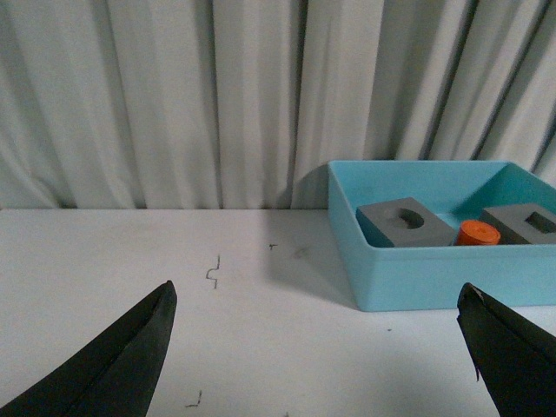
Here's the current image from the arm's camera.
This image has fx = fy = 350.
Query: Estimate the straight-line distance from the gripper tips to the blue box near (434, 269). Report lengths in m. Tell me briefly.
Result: 0.324 metres.
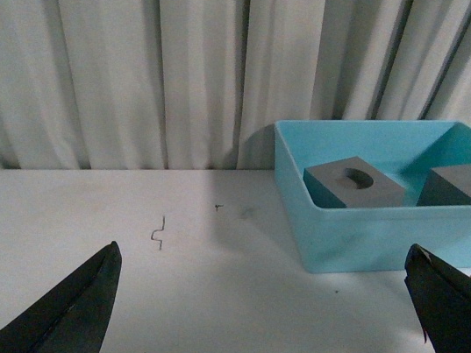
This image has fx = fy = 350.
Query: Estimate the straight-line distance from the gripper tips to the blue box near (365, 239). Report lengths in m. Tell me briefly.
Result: 0.322 metres.
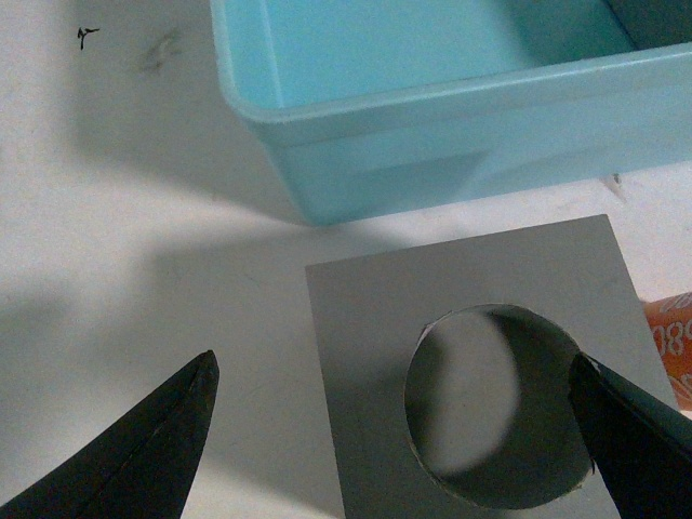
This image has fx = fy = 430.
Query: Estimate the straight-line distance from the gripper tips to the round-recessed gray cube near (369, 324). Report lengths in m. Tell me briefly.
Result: 0.013 metres.
